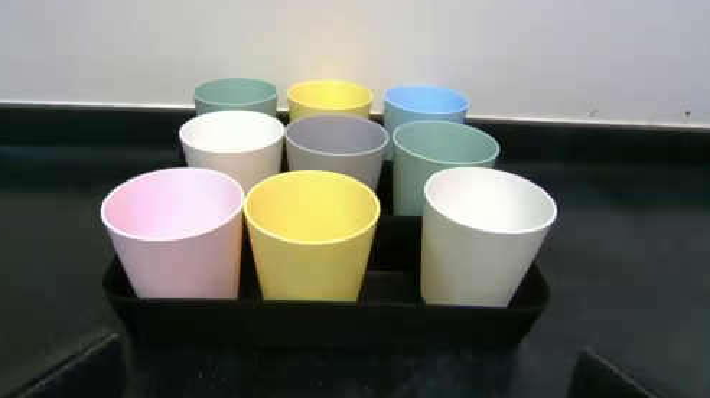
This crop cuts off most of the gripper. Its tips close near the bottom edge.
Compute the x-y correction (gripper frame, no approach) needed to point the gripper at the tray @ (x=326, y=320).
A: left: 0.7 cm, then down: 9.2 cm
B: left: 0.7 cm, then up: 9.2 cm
A
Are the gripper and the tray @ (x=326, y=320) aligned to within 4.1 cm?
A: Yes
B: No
B
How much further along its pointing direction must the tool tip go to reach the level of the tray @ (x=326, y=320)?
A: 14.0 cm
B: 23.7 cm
A
